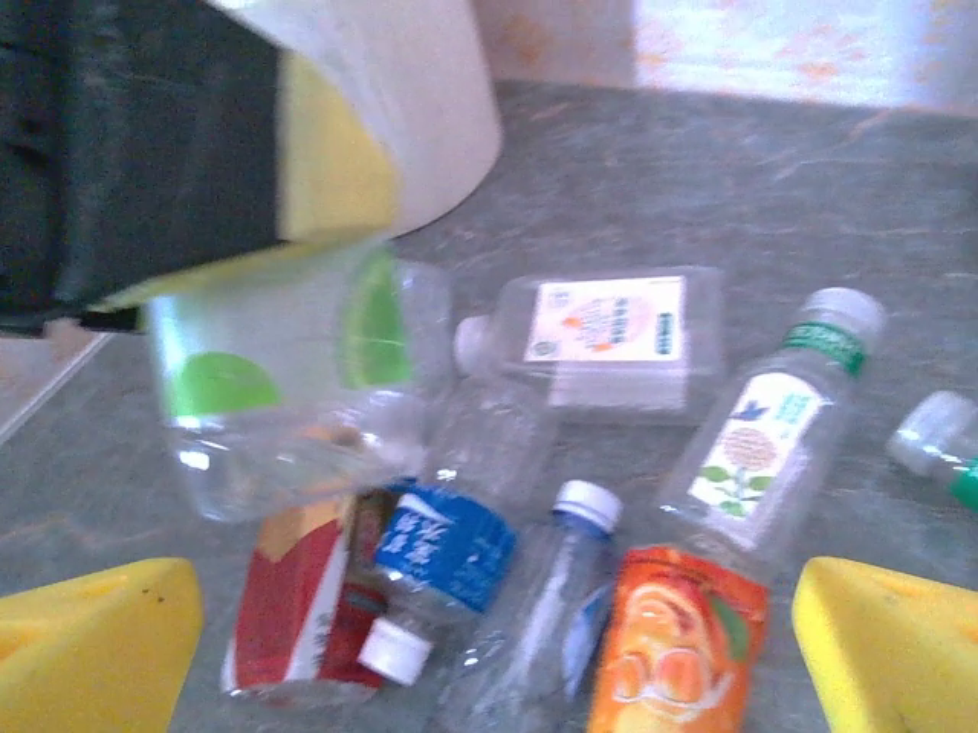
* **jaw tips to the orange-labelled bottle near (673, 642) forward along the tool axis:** 9.4 cm
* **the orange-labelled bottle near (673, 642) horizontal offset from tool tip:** 7.0 cm to the right
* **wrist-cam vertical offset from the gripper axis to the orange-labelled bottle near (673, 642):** 13.0 cm down
